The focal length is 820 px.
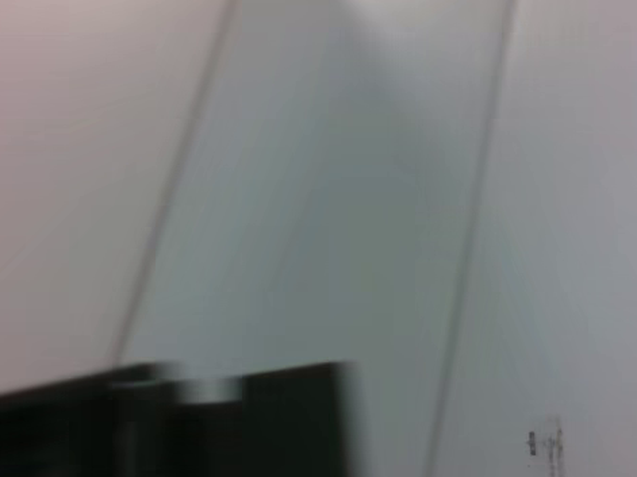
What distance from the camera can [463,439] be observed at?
1.788 ft

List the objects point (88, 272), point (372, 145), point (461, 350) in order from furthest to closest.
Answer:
point (88, 272)
point (372, 145)
point (461, 350)

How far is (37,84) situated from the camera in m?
0.856

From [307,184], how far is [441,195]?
0.533 feet

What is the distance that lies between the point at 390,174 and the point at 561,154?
16.0cm

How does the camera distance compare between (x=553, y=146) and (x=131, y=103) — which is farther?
(x=131, y=103)

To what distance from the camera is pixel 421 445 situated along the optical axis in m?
0.562

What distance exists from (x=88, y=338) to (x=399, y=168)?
0.365 metres

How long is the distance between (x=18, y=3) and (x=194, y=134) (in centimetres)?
21.9

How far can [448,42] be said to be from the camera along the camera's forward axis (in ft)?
2.399

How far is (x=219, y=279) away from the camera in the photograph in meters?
0.805

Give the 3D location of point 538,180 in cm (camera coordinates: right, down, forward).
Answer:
(16.3, -4.3, 60.4)

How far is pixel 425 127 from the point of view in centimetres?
70.7

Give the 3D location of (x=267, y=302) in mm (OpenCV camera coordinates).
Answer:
(-47, 58, 744)

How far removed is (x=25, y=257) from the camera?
0.810 meters

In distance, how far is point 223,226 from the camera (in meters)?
0.840

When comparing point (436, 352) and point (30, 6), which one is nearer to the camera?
point (436, 352)

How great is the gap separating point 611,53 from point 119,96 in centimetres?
52.6

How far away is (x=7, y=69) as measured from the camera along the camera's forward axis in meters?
0.841

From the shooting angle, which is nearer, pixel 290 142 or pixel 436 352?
pixel 436 352

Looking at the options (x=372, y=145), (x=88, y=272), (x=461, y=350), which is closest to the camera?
(x=461, y=350)

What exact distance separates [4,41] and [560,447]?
664 millimetres

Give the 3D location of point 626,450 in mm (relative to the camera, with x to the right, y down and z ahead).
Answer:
(178, 123, 468)
